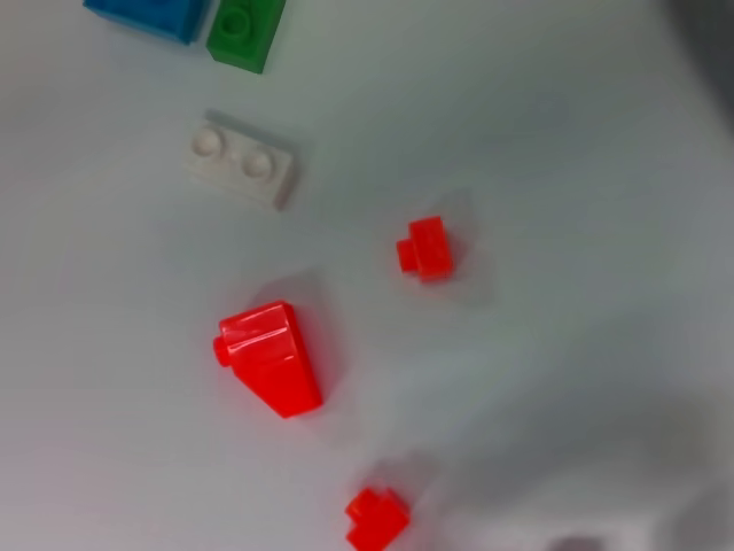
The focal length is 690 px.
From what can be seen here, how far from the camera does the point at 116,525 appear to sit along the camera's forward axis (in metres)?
0.200

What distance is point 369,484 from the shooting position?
0.198 metres

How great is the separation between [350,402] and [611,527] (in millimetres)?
80

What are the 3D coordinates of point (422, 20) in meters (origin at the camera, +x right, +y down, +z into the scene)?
(0.015, -0.079, 0.213)

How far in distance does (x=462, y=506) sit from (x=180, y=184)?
12.5 cm

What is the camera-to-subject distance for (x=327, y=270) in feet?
0.674

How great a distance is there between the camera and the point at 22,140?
215mm

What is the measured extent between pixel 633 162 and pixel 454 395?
8.6cm

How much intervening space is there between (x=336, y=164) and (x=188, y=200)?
4.6cm

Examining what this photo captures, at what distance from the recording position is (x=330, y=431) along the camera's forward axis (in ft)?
0.656

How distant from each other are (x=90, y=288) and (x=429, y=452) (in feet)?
0.365

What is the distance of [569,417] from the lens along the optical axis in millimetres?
197

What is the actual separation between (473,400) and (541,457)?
2.4 cm

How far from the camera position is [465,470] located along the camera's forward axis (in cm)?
19.7

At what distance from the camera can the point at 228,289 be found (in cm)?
20.6

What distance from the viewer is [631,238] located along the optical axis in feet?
0.662

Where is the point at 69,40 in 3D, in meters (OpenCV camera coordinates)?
(-0.095, -0.074, 0.218)

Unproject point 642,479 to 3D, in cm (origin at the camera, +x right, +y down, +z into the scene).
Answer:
(7.4, 5.5, 19.4)
